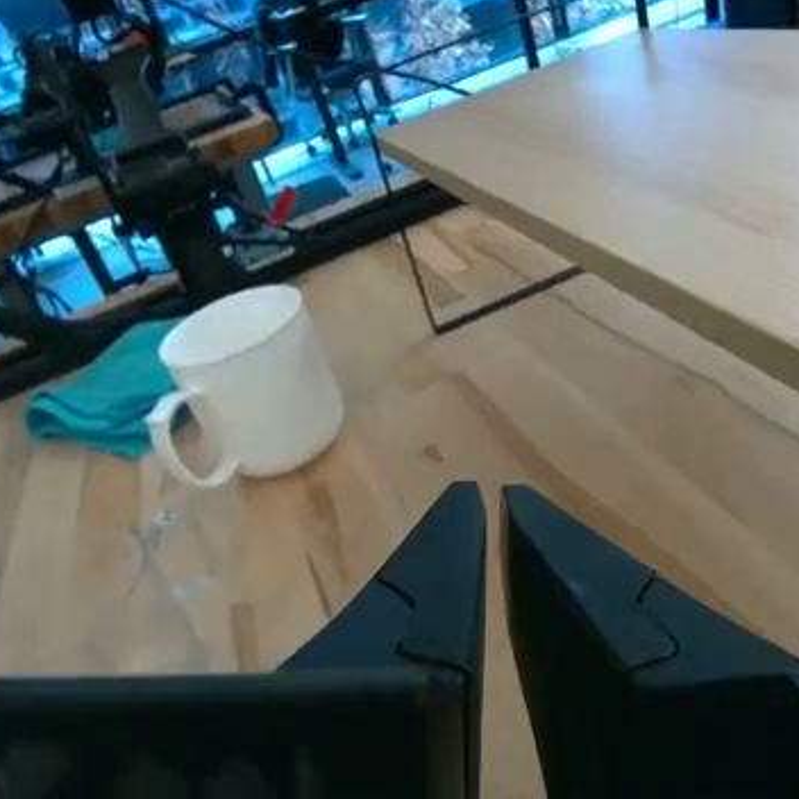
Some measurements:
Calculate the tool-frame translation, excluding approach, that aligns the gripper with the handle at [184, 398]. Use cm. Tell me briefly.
You'd move 14.4 centimeters to the left and 8.7 centimeters down.
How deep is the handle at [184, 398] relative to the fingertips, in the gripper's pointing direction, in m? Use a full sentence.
The gripper's remaining advance to be level with the handle at [184, 398] is 0.270 meters.
